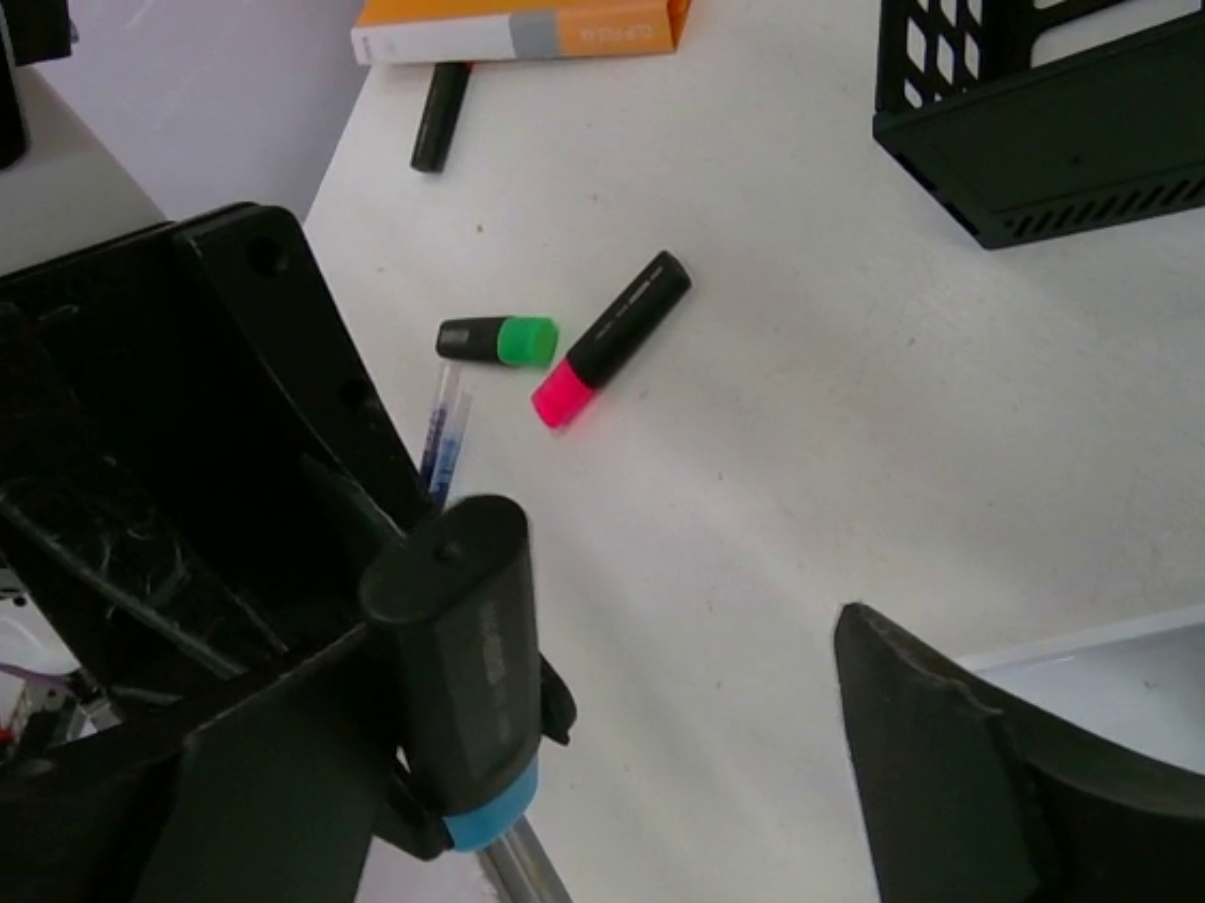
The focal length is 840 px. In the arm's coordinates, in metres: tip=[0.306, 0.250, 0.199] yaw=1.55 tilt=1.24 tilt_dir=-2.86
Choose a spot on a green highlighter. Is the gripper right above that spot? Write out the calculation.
Green highlighter: pixel (517, 342)
Where the gripper would land: (997, 675)
Offset right in the image ≈ -0.234 m
Offset up in the image ≈ 0.186 m
Image right, in the arm's axes = (cos(yaw), sin(yaw)) = (cos(1.55), sin(1.55)) = (0.021, 1.000)
Image up, in the arm's axes = (-sin(yaw), cos(yaw)) = (-1.000, 0.021)
Move = offset right × image right + offset up × image up = -0.234 × (0.021, 1.000) + 0.186 × (-1.000, 0.021) = (-0.191, -0.230) m
New position = tip + move = (0.306, 0.250) + (-0.191, -0.230) = (0.115, 0.020) m
Length of the move = √((-0.191)² + (-0.230)²) = 0.299 m
Lined up (within 0.02 m)? 0.299 ≥ 0.02, so no
